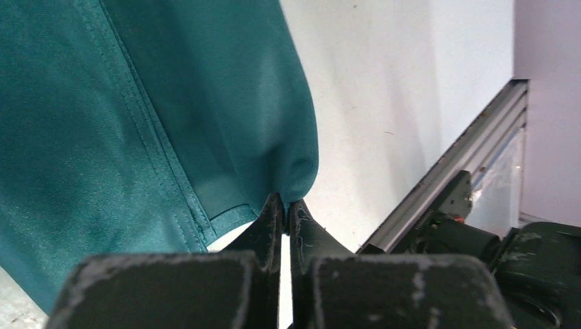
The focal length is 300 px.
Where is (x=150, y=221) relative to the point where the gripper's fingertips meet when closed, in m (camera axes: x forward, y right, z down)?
(0.000, -0.071, 0.011)

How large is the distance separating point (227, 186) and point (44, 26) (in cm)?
10.3

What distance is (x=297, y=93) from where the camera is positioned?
14.6cm

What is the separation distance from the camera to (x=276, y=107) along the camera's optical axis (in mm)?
145

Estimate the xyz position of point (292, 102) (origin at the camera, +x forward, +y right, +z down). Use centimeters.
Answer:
(14.5, 0.0, -3.1)

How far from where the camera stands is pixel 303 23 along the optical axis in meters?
0.185

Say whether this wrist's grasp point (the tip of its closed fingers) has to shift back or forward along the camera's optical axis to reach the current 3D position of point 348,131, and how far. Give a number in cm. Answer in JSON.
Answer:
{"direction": "forward", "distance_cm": 8.1}

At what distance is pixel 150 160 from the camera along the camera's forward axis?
0.476 feet

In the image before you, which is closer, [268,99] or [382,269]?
[382,269]

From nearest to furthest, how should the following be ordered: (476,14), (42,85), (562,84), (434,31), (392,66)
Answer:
(42,85) → (392,66) → (434,31) → (476,14) → (562,84)

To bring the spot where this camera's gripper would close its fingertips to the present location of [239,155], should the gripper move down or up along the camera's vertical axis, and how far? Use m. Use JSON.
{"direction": "up", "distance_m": 0.023}

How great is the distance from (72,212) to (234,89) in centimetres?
9.2

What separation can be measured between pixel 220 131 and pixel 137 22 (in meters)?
0.060

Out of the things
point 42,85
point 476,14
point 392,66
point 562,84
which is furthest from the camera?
point 562,84

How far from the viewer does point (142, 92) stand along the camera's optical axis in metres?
0.138

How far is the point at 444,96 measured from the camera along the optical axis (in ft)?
1.022

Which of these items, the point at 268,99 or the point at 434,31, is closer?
the point at 268,99

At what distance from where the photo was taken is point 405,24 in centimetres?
24.7

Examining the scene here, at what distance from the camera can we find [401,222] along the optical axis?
1.007 ft

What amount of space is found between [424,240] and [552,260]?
10.6cm

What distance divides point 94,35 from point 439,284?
15.0cm

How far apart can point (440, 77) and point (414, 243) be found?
6.93 inches

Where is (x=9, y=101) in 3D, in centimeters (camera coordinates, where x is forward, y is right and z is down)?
(11.0, -10.6, -2.4)

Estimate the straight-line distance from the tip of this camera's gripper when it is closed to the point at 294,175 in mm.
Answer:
17

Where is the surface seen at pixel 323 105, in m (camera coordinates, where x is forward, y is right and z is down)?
(0.209, 0.023, -0.043)

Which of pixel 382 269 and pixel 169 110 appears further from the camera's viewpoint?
pixel 169 110

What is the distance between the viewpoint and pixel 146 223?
0.489ft
